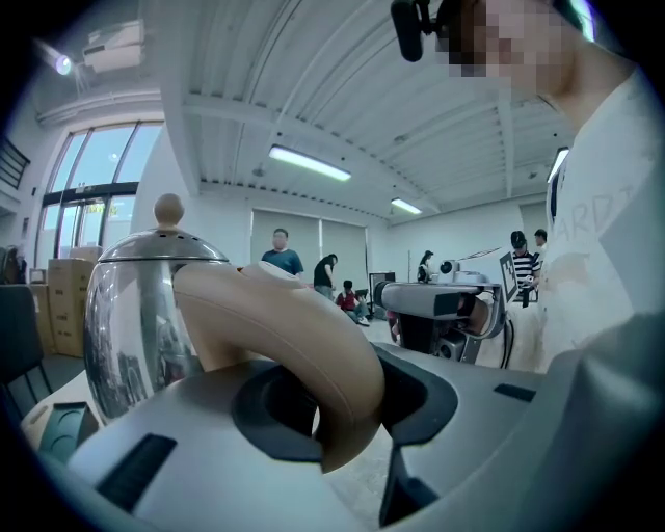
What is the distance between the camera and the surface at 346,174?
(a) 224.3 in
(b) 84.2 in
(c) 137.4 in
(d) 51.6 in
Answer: (b) 84.2 in
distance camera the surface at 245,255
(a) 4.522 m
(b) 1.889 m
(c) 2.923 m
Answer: (c) 2.923 m
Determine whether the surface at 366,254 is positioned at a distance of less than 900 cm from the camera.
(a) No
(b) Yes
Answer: (b) Yes
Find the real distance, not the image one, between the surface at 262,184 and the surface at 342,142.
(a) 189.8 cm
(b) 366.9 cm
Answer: (a) 189.8 cm
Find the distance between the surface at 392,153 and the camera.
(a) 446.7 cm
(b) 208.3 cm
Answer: (b) 208.3 cm
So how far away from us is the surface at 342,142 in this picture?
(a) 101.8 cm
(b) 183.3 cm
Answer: (b) 183.3 cm
